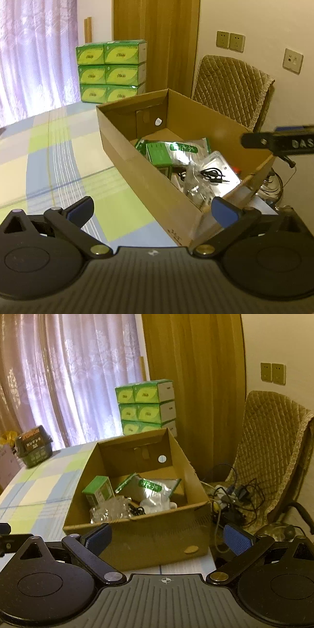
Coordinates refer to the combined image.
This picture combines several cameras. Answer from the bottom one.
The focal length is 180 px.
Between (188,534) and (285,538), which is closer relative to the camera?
(188,534)

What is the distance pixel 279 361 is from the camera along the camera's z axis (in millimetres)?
501

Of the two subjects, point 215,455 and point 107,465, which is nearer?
point 107,465

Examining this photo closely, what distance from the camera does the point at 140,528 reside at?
0.233 metres

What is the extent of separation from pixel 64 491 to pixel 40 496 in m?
0.111

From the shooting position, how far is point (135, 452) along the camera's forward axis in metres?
0.528

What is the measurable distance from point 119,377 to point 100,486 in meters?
1.456

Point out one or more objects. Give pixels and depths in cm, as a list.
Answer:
- cardboard box [142, 539]: 24.4 cm
- green label [153, 487]: 39.9 cm

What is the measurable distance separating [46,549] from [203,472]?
1.049m

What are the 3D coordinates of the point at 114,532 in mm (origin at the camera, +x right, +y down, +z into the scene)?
(-59, 83, 232)

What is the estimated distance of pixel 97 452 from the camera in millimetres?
485

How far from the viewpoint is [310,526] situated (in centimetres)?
31.3

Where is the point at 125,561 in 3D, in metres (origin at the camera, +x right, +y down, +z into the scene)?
(-0.054, 0.151, 0.272)

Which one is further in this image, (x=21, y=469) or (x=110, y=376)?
(x=110, y=376)

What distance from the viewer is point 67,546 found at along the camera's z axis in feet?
0.238

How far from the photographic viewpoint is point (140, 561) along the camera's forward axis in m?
0.274

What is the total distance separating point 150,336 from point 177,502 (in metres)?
0.730

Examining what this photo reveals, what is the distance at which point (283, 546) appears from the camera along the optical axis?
0.068 metres
